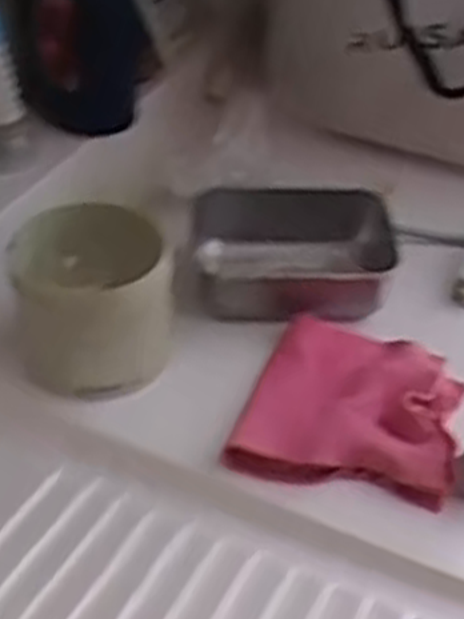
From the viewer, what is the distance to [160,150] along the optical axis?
2.476ft

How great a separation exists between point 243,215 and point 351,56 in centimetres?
15.6

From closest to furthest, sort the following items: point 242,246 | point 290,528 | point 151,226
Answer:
1. point 290,528
2. point 151,226
3. point 242,246

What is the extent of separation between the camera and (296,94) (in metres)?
0.915

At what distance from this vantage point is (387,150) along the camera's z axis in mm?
872

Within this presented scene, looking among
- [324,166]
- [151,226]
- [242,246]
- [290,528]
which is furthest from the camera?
[324,166]

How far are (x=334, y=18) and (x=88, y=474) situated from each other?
38.8 centimetres

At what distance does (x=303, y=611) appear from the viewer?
54.1cm

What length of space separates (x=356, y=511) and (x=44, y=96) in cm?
40.1

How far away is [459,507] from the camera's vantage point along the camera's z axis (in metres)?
0.572

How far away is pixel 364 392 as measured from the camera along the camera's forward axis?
0.621m

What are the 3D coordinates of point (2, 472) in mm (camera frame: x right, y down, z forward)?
(-135, 96, 612)

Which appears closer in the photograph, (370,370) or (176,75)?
(370,370)

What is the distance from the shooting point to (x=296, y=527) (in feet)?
1.861

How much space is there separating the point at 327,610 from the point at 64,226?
0.959ft

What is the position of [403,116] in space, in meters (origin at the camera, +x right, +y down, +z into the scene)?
(0.133, -0.149, 0.817)

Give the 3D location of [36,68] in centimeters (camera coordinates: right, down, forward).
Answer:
(-14.2, -17.4, 77.4)

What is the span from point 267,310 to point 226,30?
1.190 feet

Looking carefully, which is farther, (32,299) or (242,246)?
(242,246)

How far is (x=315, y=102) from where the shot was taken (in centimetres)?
88.9

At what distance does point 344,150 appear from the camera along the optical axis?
867mm

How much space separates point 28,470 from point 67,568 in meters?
0.063

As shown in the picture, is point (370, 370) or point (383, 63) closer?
point (370, 370)
